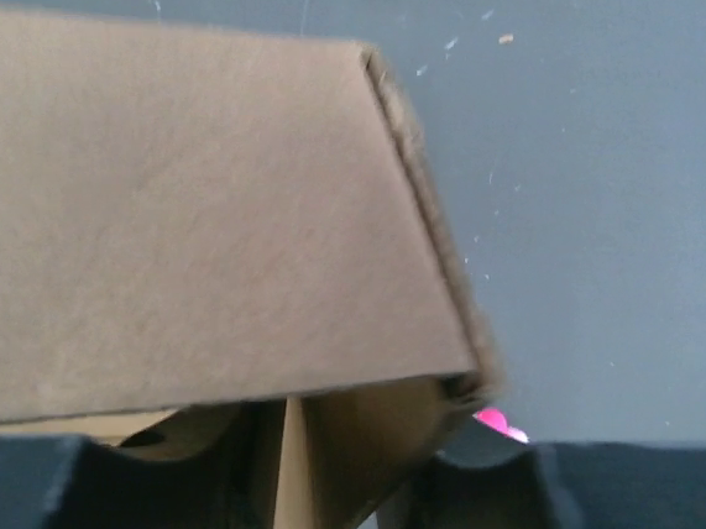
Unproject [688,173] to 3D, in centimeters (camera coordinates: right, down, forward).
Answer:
(18.2, -4.9, 26.6)

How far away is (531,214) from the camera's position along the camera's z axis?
0.25 meters

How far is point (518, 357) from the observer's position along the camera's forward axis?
237 mm

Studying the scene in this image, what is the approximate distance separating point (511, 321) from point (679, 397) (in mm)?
98

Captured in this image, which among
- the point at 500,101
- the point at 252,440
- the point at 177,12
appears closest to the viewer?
the point at 252,440

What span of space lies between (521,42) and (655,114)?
8.4 cm

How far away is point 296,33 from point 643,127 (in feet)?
0.63

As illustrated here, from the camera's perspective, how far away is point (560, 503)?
0.03 m

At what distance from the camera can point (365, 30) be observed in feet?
0.81

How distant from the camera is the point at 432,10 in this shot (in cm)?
25.5

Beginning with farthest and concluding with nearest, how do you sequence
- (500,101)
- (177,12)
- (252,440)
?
(500,101), (177,12), (252,440)

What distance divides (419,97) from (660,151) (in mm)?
136

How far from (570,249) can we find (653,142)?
0.260ft

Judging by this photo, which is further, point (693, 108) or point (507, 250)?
point (693, 108)

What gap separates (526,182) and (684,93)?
111 mm

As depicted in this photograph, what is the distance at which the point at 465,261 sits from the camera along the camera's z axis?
0.24m

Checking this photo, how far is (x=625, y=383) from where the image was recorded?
24.4 cm

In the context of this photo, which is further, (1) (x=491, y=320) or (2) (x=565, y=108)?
(2) (x=565, y=108)

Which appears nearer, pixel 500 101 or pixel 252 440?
pixel 252 440

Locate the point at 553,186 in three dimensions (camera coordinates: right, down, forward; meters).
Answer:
(0.103, -0.040, 0.253)

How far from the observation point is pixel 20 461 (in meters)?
0.03

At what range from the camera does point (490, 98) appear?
0.25 metres

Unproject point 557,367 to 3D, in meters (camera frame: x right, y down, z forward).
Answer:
(0.101, 0.051, 0.240)
